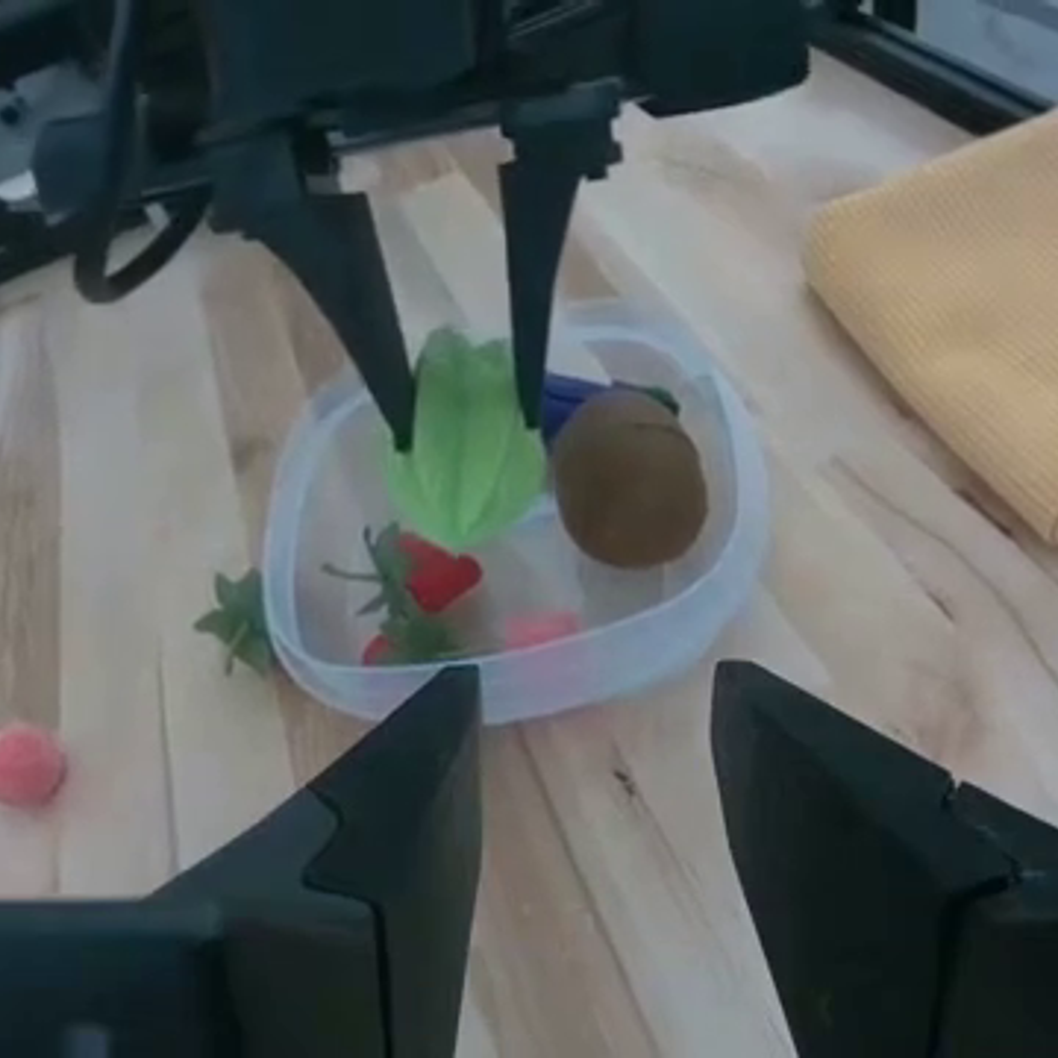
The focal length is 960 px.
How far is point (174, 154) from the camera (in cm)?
23.5
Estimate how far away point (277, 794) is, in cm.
32.6
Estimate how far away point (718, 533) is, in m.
0.330
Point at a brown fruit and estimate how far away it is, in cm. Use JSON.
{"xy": [627, 459], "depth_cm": 31.5}
